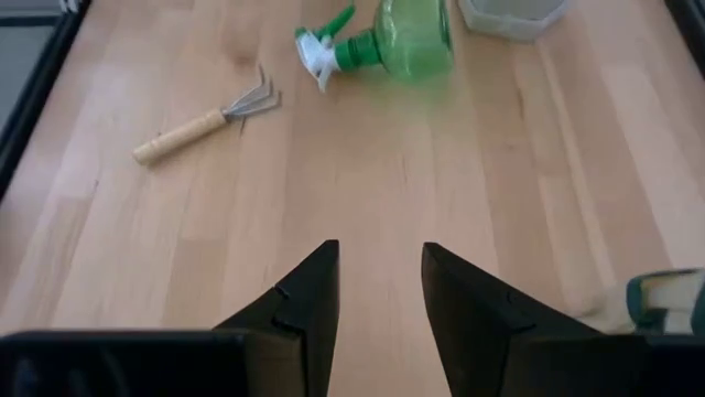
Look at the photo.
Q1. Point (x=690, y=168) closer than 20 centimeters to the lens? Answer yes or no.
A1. No

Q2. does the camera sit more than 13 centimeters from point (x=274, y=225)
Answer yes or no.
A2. Yes

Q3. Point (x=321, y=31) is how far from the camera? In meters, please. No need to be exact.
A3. Roughly 0.39 meters

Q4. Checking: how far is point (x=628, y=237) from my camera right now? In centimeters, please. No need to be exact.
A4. Roughly 30 centimeters

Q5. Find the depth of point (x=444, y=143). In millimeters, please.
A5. Roughly 350 millimeters

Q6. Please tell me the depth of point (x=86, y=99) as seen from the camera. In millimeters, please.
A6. Roughly 394 millimeters

